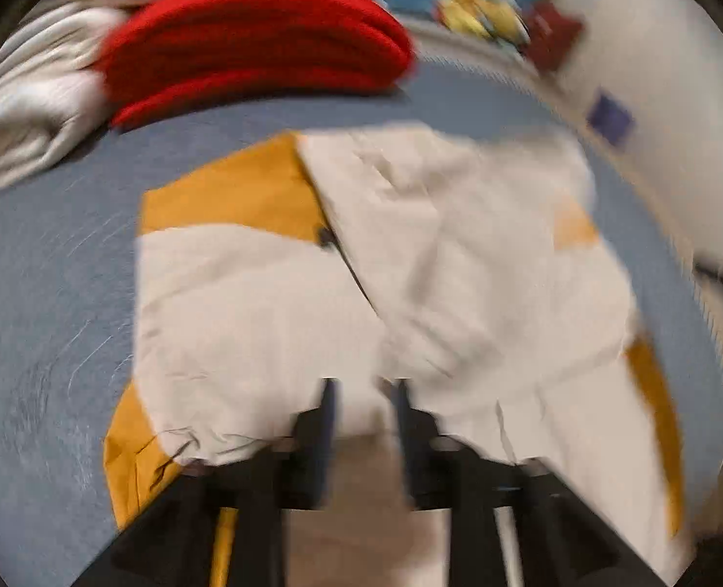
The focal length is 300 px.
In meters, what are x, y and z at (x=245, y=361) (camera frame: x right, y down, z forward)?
(-0.076, 0.044, 0.182)

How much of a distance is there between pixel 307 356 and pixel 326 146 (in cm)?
21.6

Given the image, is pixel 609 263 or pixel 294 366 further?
pixel 609 263

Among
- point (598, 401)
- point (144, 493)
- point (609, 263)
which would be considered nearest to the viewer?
point (144, 493)

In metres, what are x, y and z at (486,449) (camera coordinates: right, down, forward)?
(0.090, 0.111, 0.180)

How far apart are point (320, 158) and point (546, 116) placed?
925 millimetres

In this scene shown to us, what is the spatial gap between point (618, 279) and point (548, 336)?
0.188 meters

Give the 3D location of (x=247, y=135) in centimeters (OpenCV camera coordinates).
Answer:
(-16.5, -23.1, 36.9)

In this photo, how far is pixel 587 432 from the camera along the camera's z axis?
19.2 centimetres

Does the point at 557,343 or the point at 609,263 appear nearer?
the point at 557,343

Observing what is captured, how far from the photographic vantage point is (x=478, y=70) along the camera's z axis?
0.886m

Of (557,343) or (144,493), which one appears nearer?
(144,493)

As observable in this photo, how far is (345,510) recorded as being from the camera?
14.4cm

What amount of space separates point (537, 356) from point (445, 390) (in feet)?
0.328

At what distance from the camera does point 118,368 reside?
17.9 centimetres

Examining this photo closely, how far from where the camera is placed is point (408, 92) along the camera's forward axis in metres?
0.549

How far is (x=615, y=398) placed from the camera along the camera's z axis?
214mm

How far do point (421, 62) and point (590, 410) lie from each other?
3.408 ft

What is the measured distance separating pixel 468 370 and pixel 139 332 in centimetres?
24.3

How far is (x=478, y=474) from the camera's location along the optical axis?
0.063 meters

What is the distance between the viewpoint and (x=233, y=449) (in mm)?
151

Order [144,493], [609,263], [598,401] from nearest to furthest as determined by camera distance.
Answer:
[144,493] < [598,401] < [609,263]

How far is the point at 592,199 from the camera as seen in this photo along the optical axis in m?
0.460
